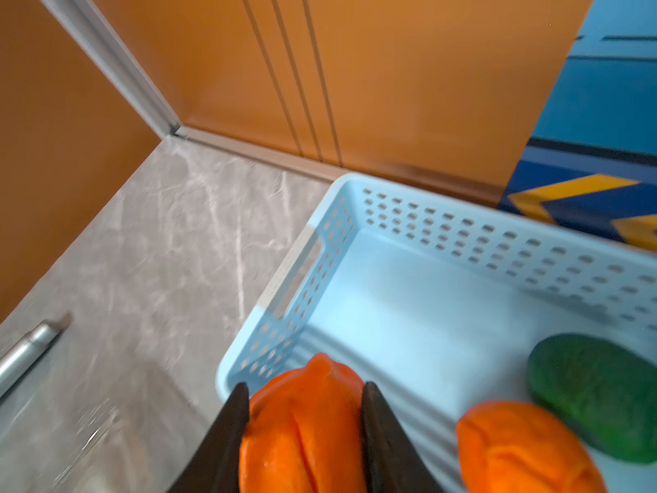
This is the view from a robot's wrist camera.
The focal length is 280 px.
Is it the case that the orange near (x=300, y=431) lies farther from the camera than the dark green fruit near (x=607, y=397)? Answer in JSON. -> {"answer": false}
